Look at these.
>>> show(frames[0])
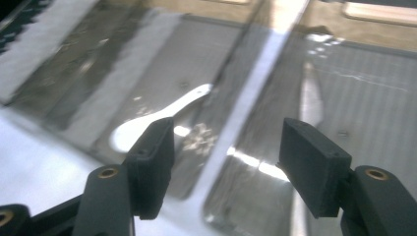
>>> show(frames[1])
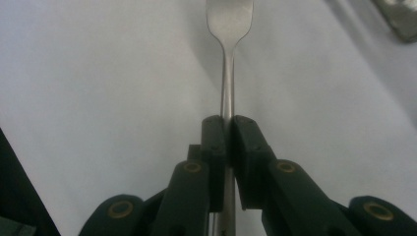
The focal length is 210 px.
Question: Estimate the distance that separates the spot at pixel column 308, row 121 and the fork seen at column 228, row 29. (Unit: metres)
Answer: About 0.083 metres.

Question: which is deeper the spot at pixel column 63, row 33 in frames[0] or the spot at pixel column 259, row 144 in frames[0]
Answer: The spot at pixel column 63, row 33 in frames[0].

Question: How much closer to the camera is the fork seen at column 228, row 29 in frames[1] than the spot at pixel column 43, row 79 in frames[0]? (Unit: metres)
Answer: 0.270 metres.

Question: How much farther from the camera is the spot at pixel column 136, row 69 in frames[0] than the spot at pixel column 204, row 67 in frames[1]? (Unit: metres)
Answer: 0.181 metres.

